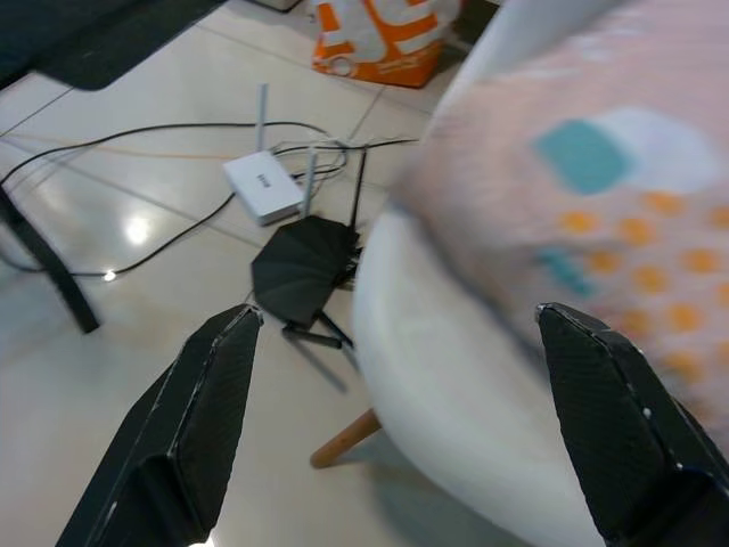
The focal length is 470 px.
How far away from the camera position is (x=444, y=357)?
33.2 centimetres

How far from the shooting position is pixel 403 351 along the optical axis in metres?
0.330

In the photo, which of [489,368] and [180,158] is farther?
[180,158]

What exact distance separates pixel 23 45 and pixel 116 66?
19.4cm

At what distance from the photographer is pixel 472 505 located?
29.3 cm

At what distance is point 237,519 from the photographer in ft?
1.929

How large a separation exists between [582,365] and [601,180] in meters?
0.277

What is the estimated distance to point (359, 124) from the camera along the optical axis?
1053 millimetres

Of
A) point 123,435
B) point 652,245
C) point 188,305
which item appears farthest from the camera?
point 188,305

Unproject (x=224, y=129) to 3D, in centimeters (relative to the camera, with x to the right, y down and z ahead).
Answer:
(-29.8, -29.9, 97.0)

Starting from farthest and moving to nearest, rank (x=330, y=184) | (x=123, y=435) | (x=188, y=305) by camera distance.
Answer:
1. (x=330, y=184)
2. (x=188, y=305)
3. (x=123, y=435)

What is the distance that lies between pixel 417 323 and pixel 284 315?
0.443 metres

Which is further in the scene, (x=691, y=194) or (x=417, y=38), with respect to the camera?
(x=417, y=38)

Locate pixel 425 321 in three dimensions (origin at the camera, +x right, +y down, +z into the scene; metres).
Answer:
(0.042, 0.036, 0.343)

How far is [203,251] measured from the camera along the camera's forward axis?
0.801m

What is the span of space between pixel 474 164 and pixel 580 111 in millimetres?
89

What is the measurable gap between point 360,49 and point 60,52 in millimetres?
657

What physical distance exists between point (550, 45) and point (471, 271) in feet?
0.782

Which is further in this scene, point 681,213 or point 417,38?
point 417,38

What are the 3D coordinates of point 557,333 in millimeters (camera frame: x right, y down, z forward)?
(43, 14, 106)

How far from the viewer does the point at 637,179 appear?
322 mm

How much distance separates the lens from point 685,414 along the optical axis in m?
0.074

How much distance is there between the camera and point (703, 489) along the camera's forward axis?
66 millimetres
